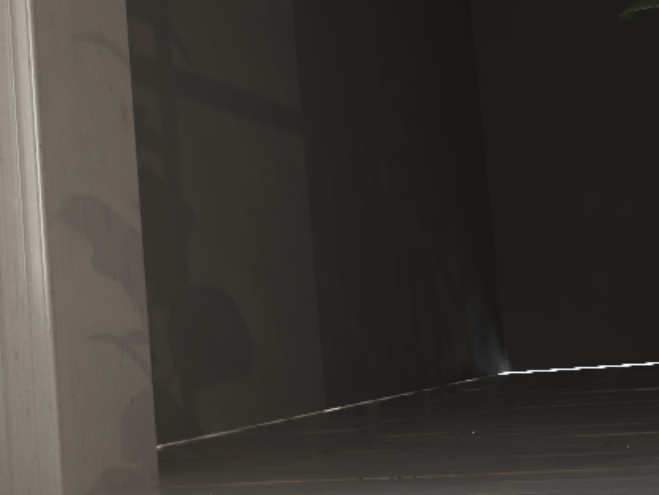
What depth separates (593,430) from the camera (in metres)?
3.44

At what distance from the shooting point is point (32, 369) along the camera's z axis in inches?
108

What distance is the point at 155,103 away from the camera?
4.28 meters

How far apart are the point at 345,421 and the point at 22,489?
2.01 metres

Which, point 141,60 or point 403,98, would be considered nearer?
point 141,60

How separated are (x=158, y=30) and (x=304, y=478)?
6.62ft

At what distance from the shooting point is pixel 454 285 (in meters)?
7.56

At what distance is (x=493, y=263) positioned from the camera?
8.52 meters

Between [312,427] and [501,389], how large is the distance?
194 centimetres

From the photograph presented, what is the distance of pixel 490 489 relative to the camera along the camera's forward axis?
2.35 meters

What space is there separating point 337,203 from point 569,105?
3.05 metres

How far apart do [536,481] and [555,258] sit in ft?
20.1

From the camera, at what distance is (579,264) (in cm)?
842

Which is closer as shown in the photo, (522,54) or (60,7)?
(60,7)

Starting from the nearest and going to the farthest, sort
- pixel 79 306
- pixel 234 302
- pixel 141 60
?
pixel 79 306 < pixel 141 60 < pixel 234 302

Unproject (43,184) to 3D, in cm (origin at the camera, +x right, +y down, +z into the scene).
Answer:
(-57, -13, 275)

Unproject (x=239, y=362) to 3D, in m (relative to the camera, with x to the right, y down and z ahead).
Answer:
(-0.30, 0.39, 4.70)

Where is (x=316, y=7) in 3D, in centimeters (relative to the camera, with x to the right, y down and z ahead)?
(-5, -101, 586)

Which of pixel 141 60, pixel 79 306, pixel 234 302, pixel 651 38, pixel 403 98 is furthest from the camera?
pixel 651 38

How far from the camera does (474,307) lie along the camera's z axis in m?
7.94

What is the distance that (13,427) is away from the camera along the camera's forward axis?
2732 millimetres

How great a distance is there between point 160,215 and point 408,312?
2624mm
